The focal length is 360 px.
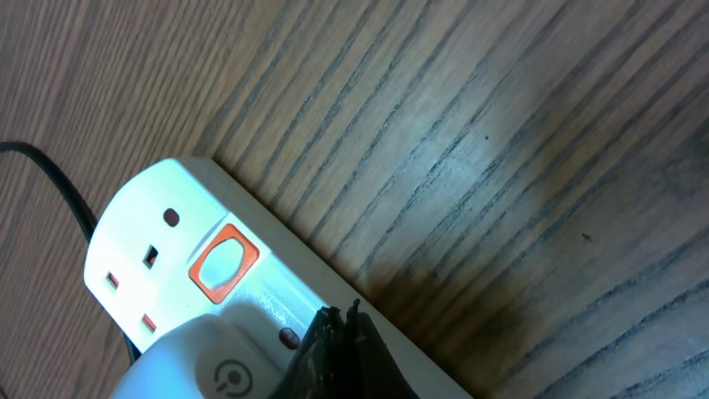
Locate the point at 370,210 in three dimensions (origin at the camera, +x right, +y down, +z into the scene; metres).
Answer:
(0.006, 0.004, 0.115)

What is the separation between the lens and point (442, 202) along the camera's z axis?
0.347 feet

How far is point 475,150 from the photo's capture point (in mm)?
101

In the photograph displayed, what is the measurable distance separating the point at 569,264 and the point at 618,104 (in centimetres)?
4.2

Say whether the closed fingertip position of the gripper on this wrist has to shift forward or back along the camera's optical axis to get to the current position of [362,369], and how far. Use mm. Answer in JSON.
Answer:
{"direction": "back", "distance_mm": 32}

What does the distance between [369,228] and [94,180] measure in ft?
0.44

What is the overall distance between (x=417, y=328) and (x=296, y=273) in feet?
0.14

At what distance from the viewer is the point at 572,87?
0.09 m

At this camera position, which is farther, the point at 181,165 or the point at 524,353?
the point at 181,165

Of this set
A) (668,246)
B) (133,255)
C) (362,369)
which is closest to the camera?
(362,369)

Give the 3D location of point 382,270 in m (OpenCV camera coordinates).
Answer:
(0.010, 0.023, 0.116)

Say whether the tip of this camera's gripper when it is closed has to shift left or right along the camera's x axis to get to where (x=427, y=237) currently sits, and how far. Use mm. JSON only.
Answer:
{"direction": "right", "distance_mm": 23}

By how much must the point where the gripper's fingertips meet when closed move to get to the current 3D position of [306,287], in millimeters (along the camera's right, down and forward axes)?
(-13, -8, 12)

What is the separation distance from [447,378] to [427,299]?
23 mm

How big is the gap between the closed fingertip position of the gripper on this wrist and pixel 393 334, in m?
0.02

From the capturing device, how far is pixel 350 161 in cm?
11.5

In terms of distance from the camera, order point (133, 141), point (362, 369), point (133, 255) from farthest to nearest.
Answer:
point (133, 141) > point (133, 255) > point (362, 369)

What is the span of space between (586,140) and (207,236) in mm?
111

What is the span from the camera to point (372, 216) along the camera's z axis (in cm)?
11.5

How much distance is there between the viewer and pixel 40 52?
16.8 centimetres

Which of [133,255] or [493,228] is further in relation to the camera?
[133,255]

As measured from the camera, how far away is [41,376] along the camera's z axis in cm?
20.4

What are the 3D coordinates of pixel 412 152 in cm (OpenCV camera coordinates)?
(1.8, -1.4, 10.7)

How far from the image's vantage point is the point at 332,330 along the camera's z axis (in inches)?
3.12

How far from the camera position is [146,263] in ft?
0.39

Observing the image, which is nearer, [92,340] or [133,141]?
[133,141]
